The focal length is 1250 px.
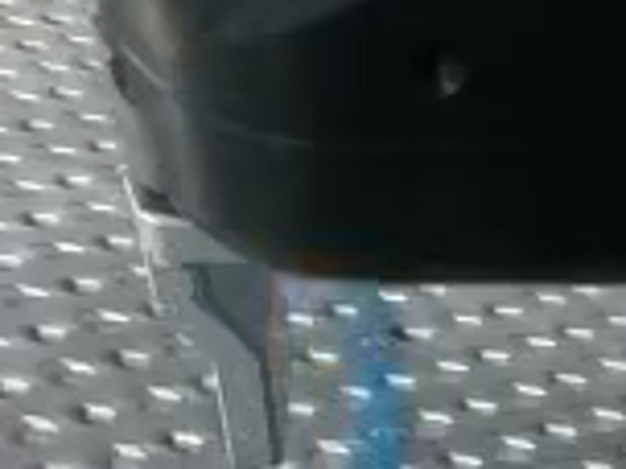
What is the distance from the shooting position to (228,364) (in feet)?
0.523

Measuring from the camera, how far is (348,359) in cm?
30.5

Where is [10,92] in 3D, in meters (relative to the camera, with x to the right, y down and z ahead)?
(-0.088, -0.041, 0.382)

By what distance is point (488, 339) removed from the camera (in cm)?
31.9

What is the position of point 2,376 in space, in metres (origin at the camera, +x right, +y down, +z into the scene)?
(-0.070, 0.032, 0.285)

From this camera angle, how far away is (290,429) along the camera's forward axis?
0.283 m

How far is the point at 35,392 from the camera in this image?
11.12 inches

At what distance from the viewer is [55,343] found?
0.972 ft

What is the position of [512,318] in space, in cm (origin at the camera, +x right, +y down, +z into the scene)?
(5.3, 2.2, 32.7)

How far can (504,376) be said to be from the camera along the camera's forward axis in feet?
1.011

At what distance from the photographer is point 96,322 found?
1.002 feet

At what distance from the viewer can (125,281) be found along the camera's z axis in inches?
12.54
